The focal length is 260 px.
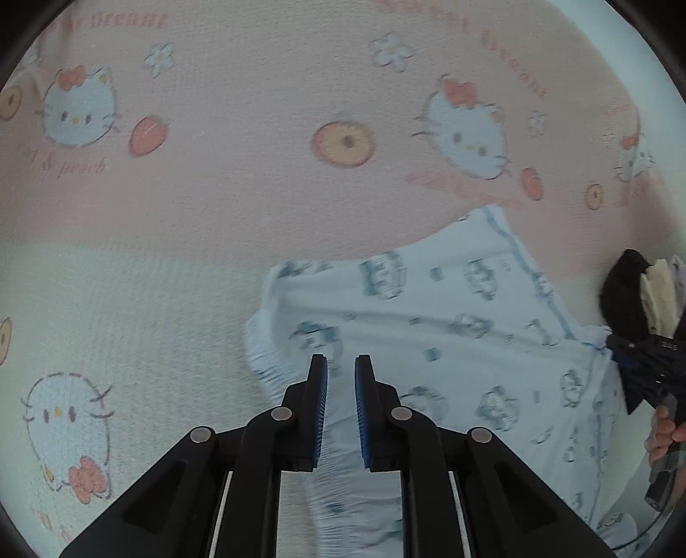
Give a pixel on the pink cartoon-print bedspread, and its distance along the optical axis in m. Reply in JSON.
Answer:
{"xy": [257, 193], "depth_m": 0.229}

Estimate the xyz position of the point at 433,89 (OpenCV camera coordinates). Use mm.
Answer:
(121, -262, 254)

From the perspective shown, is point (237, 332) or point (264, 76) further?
point (264, 76)

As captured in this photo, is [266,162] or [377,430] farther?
[266,162]

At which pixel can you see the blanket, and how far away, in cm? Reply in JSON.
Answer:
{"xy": [236, 193], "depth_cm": 22.5}

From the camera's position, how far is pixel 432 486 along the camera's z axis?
1.85 inches

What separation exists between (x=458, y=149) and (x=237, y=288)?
32.4 centimetres

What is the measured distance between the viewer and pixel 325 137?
0.26m

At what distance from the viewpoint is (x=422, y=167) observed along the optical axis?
28.1 centimetres

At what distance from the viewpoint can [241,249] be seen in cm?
19.9

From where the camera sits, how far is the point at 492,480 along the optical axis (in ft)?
0.15

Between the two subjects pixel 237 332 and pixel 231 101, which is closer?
pixel 237 332

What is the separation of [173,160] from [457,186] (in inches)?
13.48

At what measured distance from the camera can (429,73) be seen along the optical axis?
24.0cm

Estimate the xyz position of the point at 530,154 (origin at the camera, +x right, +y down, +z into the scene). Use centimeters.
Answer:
(33.9, -24.5, 33.5)

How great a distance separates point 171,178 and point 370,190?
0.702ft

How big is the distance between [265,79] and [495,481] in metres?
0.36

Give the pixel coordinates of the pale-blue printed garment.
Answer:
(463, 326)

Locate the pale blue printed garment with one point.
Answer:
(450, 309)

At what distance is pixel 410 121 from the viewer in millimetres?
267

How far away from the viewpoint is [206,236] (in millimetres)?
199
